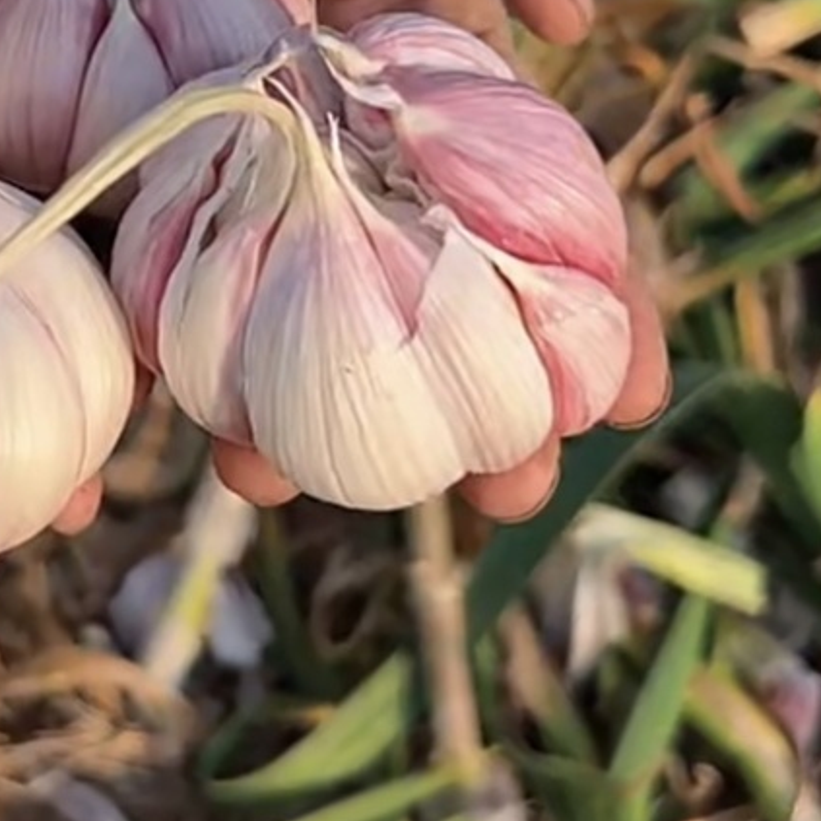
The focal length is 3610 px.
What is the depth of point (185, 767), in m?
0.639
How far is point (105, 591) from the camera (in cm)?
66.6
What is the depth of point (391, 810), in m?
0.613
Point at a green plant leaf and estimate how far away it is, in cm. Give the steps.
Pixel: (484, 600)
Opposite edges: (243, 806), (738, 369)
Apparent size = sqrt((738 - 243)^2 + (806 - 369)^2) = 660 px
Physical size: about 11.4 cm
Depth = focal length * physical size / apparent size = 3610 * 11.4 / 660 = 62.4 cm
